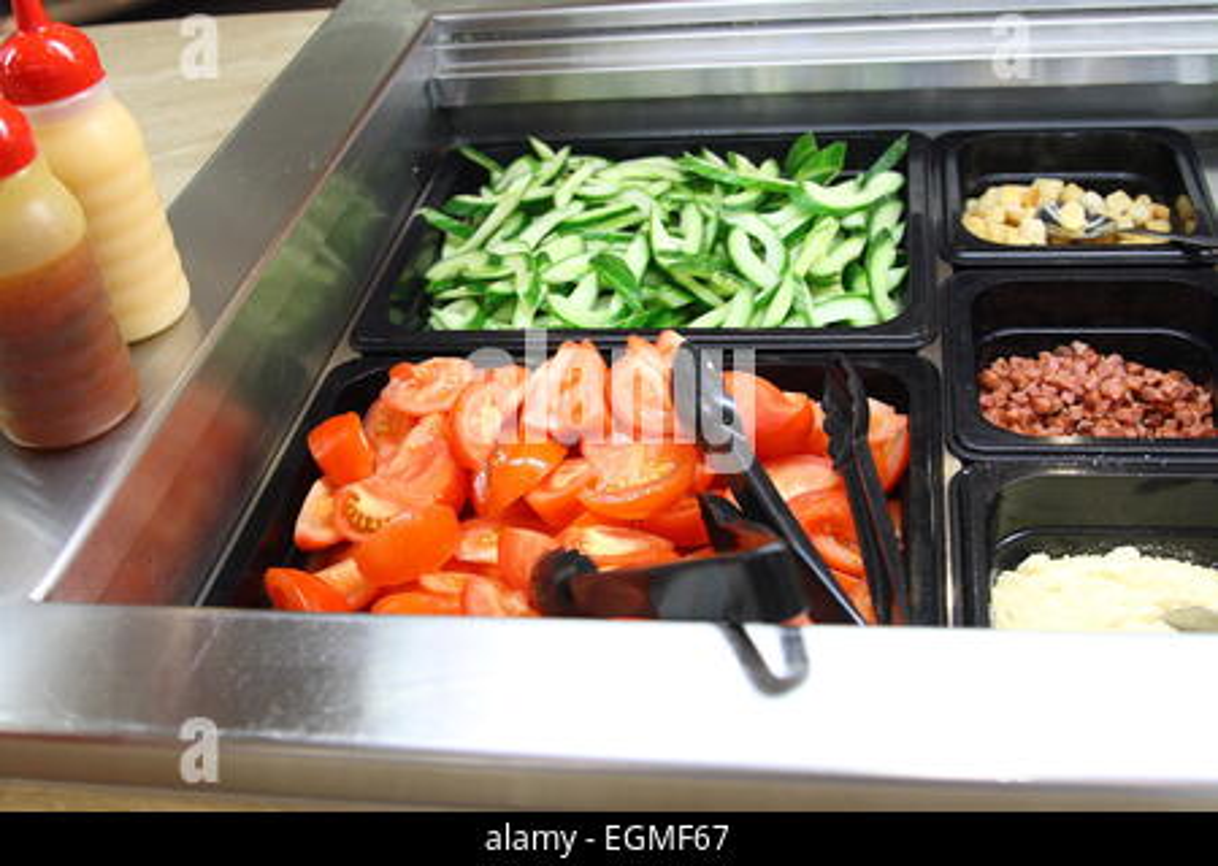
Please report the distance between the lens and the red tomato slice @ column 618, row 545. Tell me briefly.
About 88.7 cm from the camera.
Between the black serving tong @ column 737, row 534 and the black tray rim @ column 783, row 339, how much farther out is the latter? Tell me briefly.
by 22.4 cm
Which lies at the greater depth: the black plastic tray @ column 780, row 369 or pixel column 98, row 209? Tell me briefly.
The farther one is the black plastic tray @ column 780, row 369.
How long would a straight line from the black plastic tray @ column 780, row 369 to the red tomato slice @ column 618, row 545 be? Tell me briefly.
17.1 cm
